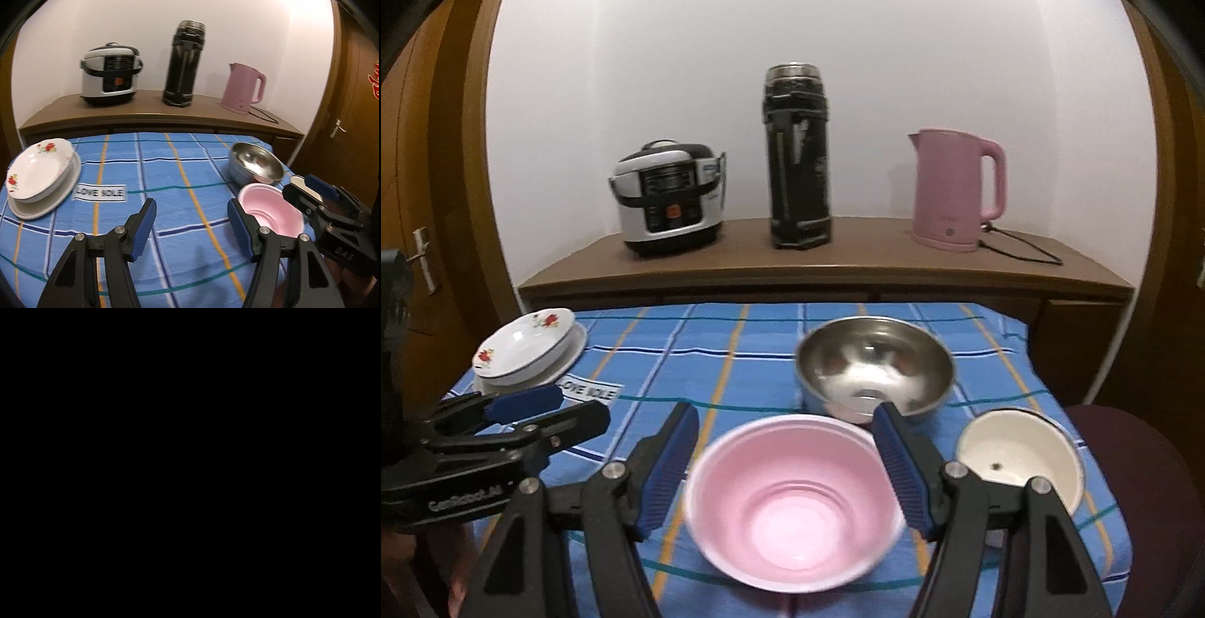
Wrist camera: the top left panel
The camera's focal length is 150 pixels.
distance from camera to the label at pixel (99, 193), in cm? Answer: It's roughly 19.6 centimeters from the lens.
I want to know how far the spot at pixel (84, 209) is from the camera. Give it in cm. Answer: Looks like 16.3 centimeters.
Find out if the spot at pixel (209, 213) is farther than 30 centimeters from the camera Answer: nope
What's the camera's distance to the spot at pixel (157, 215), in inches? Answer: I'd estimate 7.6 inches.
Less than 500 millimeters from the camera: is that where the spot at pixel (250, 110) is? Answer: nope
